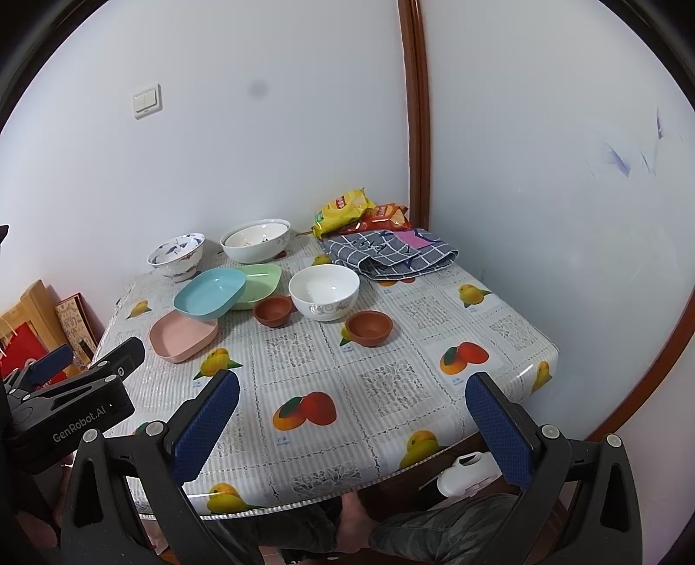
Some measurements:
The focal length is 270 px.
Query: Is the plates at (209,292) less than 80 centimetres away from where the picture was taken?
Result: yes
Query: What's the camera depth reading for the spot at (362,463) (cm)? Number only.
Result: 26.0
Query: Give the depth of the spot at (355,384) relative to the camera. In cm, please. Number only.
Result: 35.1
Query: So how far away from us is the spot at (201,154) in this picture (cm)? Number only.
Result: 57.9
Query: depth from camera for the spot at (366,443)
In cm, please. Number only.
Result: 28.0
